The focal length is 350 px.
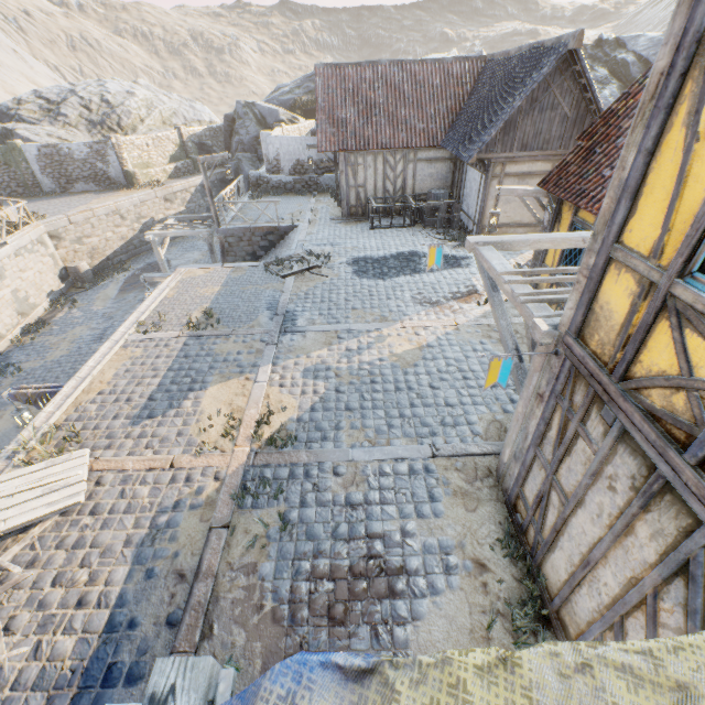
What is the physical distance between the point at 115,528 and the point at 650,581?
644cm

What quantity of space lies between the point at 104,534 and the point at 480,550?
5.44m

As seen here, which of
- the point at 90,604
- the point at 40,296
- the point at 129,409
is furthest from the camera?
the point at 40,296

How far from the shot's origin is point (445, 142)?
48.5 feet

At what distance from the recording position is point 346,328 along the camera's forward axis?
30.8ft

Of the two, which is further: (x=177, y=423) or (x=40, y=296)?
(x=40, y=296)

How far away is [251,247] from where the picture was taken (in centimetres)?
1758

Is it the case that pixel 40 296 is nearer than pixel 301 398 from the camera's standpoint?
No

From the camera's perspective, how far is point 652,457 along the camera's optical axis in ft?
8.50

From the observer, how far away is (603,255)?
298cm

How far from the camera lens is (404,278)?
1173 centimetres

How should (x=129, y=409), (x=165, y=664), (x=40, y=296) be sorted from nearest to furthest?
(x=165, y=664) < (x=129, y=409) < (x=40, y=296)

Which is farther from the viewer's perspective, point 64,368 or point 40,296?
point 40,296

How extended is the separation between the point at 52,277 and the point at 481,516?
23.5 m

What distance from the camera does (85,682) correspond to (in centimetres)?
390

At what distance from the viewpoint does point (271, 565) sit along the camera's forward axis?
15.7 feet

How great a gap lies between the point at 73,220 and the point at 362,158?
16.8 meters

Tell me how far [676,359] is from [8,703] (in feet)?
23.3

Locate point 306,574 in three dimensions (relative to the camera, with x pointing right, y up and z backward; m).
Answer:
(-0.61, -2.94, -4.68)

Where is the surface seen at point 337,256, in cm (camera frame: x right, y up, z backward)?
(-57, 370, -1352)

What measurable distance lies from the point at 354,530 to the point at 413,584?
3.41 ft

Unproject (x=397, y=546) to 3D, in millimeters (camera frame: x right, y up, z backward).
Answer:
(621, -2706, -4906)

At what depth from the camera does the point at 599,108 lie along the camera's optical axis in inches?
434
